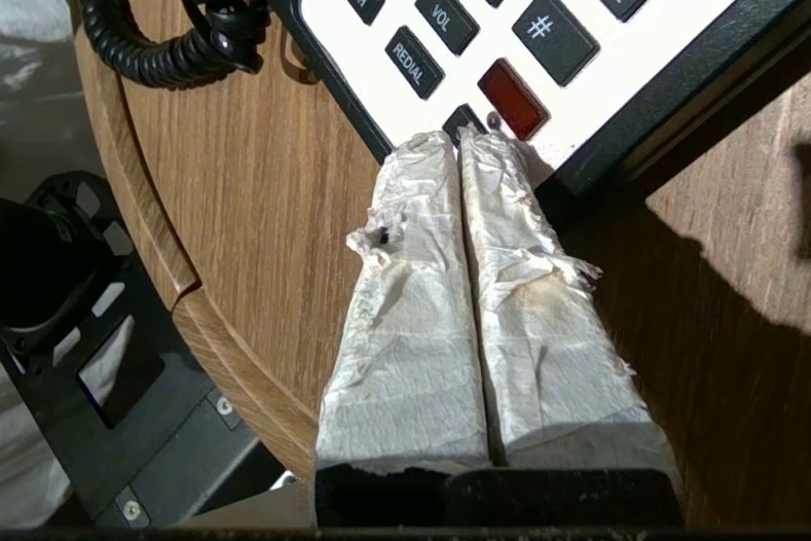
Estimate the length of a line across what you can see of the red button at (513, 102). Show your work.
True size ≈ 1.4 cm
Edges: (488, 70), (535, 129)
Size in the image = √((535 − 488)² + (129 − 70)²) = 75 px
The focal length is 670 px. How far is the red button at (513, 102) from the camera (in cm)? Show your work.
Depth = focal length × true size ÷ size in the image = 670 × 1.4 ÷ 75 = 12.5 cm
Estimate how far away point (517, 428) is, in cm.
7.1
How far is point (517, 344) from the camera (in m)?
0.080
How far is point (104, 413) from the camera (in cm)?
44.4
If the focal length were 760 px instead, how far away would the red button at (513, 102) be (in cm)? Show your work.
Depth = focal length × true size ÷ size in the image = 760 × 1.4 ÷ 75 = 14.2 cm
